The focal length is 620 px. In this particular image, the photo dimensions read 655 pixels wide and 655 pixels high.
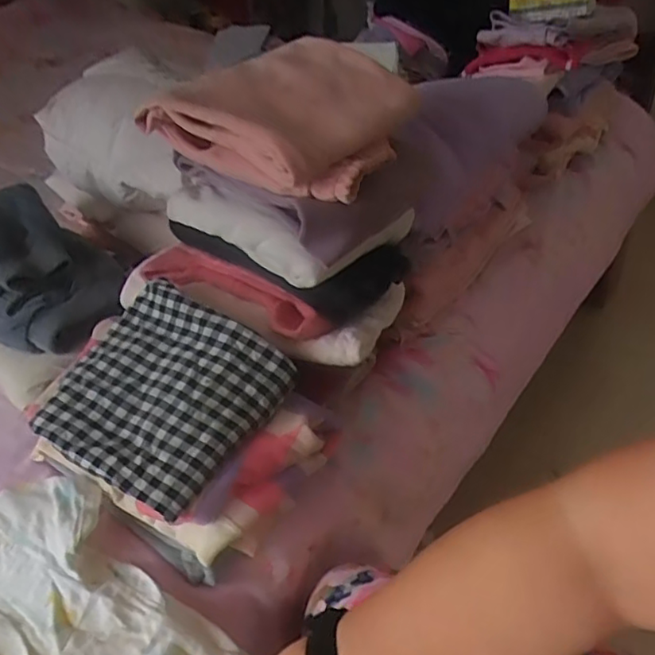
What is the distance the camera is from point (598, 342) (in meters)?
1.97

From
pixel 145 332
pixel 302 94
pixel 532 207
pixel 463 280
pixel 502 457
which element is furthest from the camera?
pixel 502 457

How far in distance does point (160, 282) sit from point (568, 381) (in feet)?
5.68

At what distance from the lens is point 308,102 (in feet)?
1.73

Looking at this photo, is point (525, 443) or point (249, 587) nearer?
point (249, 587)

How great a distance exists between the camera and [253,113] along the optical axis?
20.83 inches

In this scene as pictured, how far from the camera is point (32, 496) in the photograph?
0.58 meters

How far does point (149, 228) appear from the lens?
0.89 m

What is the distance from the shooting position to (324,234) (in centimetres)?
56.9

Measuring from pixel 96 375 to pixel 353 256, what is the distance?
270 mm

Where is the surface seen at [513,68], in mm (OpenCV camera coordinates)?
(302, -420, 1004)

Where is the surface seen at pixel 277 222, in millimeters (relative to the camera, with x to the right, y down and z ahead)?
(-48, -99, 584)

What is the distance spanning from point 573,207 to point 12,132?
51.42 inches

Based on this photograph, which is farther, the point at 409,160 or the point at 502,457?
the point at 502,457

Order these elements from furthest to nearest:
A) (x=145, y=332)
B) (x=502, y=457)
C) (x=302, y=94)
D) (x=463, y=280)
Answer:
(x=502, y=457)
(x=463, y=280)
(x=145, y=332)
(x=302, y=94)

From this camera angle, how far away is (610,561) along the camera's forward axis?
27.8cm

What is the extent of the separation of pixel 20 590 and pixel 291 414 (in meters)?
0.29

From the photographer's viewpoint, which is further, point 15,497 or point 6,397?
point 6,397

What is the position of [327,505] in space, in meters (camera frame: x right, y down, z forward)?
(0.000, 0.185, 0.645)

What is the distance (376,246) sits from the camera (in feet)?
2.08

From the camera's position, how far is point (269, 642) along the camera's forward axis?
0.59 m

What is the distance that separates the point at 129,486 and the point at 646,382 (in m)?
2.03

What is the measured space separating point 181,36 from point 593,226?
1.05 meters
